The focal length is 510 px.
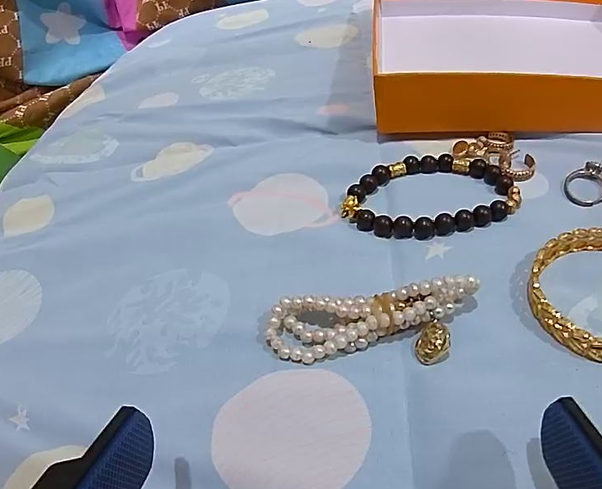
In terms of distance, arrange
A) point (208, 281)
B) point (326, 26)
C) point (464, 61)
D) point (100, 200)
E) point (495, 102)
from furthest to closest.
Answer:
point (326, 26)
point (464, 61)
point (100, 200)
point (495, 102)
point (208, 281)

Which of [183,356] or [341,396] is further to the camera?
[183,356]

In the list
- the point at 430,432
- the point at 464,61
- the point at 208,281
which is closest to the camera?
the point at 430,432

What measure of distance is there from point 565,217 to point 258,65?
24.2 cm

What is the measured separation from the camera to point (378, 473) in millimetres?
125

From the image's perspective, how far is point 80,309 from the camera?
0.632 feet

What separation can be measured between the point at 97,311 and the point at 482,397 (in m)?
0.146

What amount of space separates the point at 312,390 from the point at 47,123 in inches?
21.89

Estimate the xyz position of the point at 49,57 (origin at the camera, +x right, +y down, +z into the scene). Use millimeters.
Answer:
(-322, -237, 554)

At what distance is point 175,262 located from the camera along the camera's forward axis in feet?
0.667

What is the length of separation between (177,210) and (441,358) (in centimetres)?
13.9

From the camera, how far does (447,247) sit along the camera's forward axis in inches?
7.22

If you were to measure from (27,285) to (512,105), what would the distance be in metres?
0.243

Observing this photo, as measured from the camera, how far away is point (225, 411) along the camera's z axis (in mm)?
148

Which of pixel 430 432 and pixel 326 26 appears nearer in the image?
pixel 430 432

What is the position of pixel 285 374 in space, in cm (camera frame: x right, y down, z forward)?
(-0.5, 4.1, 15.5)

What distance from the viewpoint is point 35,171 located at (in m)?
0.289

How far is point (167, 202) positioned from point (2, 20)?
47.4 cm

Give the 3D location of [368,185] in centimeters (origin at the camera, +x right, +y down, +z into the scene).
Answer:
(2.9, -2.5, 21.4)

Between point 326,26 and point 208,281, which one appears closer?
point 208,281

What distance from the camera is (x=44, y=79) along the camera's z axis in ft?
1.806

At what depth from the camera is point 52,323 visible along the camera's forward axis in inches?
7.42

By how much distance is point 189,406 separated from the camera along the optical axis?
0.152 m
